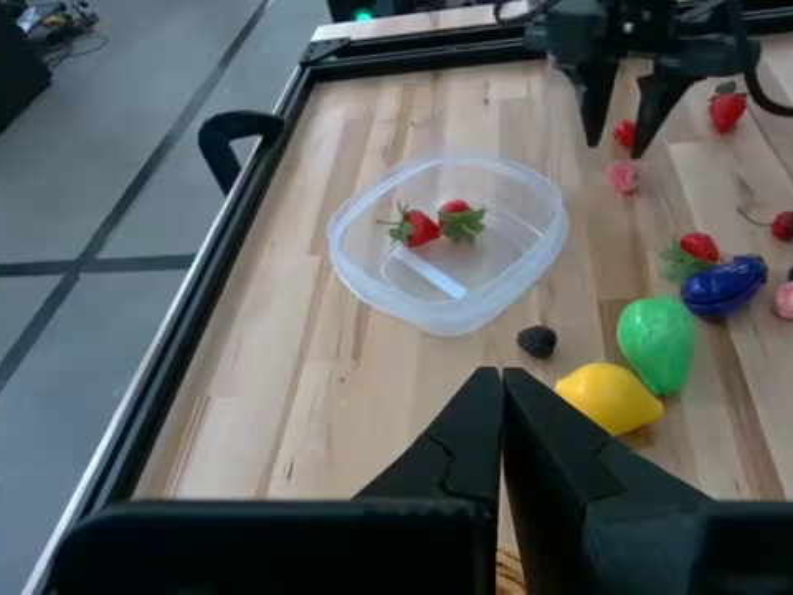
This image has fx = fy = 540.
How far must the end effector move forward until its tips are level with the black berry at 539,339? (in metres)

0.253 metres.

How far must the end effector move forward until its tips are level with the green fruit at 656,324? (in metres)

0.211 metres.

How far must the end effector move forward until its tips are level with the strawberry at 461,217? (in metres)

0.376 metres.

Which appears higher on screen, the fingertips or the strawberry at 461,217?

The strawberry at 461,217 is higher in the shot.

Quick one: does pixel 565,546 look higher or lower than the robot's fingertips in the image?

Pixel 565,546 is lower in the image.

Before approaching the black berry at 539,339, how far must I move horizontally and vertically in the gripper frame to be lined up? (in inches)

It's 1.8 inches to the right and 3.9 inches down in the gripper's frame.

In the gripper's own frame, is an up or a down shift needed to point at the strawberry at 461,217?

For pointing at the strawberry at 461,217, the required vertical shift in the gripper's frame is down.

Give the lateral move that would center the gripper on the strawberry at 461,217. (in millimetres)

That's 10 millimetres to the left.

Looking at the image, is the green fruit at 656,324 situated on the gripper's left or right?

I'm going with right.

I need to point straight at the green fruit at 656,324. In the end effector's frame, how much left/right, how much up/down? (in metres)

The alignment correction needed for the green fruit at 656,324 in gripper coordinates is 0.111 metres to the right and 0.070 metres down.

